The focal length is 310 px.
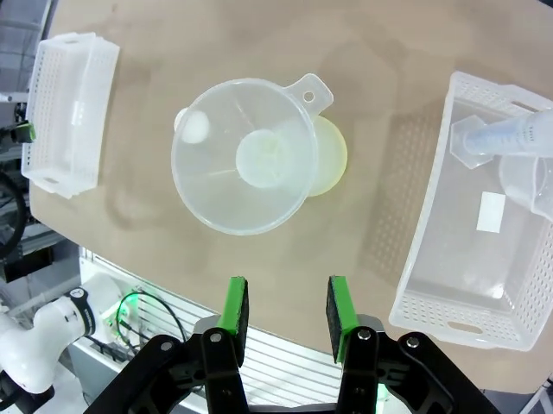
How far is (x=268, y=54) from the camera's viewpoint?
386 mm

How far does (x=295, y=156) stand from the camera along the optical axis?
0.763 ft

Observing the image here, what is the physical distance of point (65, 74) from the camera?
20.07 inches

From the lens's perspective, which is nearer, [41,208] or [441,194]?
[441,194]

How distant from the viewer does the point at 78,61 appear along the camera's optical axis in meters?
0.49

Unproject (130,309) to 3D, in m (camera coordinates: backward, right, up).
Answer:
(-0.739, -0.395, -0.256)

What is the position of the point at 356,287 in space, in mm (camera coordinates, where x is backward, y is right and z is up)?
(-413, 107, -103)

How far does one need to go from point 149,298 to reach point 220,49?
2.003 feet

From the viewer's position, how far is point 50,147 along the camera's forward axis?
55.2cm

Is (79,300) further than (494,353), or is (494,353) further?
(79,300)

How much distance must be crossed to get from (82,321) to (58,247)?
1892 mm

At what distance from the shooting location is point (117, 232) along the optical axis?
1.746 feet

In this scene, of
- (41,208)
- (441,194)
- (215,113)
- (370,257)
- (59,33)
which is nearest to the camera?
(215,113)

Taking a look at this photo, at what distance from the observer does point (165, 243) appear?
0.50 metres

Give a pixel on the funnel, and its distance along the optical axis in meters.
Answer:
[242,155], 0.247 meters

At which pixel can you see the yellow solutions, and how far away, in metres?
[335, 159], 0.360 metres

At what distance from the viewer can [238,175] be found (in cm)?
25.0

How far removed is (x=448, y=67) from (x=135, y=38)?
49.2 cm

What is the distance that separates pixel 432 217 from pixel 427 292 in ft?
0.34
